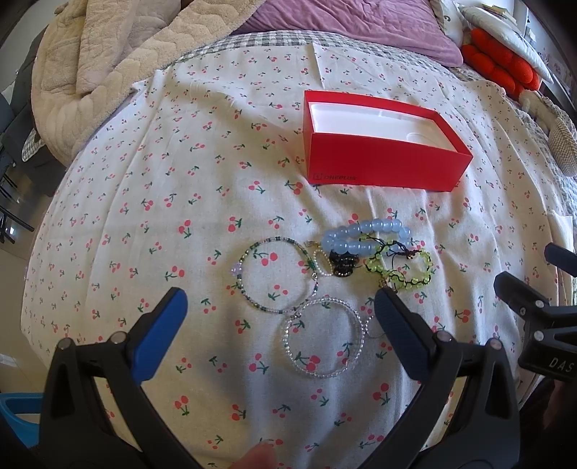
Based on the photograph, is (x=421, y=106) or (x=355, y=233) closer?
(x=355, y=233)

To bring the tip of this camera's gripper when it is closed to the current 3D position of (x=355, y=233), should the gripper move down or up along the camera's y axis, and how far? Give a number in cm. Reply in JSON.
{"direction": "up", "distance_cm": 2.9}

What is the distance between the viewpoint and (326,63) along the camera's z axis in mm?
316

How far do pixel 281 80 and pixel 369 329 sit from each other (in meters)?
0.365

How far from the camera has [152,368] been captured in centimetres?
6.2

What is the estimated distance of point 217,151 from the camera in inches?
9.11

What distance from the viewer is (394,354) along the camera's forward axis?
0.130 m

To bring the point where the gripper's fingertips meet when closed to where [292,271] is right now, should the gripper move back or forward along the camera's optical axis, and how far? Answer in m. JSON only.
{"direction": "forward", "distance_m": 0.038}

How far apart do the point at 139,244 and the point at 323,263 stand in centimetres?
17.2

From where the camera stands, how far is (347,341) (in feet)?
0.466

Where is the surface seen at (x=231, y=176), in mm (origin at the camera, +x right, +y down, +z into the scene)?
(-47, -50, 212)

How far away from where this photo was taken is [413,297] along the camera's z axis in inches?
5.97

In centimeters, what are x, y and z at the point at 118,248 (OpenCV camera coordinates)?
(-16.6, 2.2, 18.6)

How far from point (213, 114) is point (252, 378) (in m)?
0.302

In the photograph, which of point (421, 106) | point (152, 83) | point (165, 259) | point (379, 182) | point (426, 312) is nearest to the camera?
point (426, 312)

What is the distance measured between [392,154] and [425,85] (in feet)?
1.113

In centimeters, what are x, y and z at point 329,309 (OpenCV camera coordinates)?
(3.8, 6.1, 15.5)

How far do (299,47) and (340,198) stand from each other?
336 mm

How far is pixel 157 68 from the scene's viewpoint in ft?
1.116

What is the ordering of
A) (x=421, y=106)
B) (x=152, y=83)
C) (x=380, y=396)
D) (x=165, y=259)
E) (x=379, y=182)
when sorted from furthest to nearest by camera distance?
1. (x=152, y=83)
2. (x=421, y=106)
3. (x=379, y=182)
4. (x=165, y=259)
5. (x=380, y=396)

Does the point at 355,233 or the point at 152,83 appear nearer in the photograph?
the point at 355,233

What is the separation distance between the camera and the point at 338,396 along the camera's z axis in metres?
0.120

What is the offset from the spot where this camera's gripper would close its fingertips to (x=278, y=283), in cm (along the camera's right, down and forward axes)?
(0.0, 0.8, 3.3)

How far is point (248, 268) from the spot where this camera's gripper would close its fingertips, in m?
0.046

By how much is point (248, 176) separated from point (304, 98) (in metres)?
0.102

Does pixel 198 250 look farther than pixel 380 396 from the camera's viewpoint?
Yes

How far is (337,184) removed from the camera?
8.16 inches
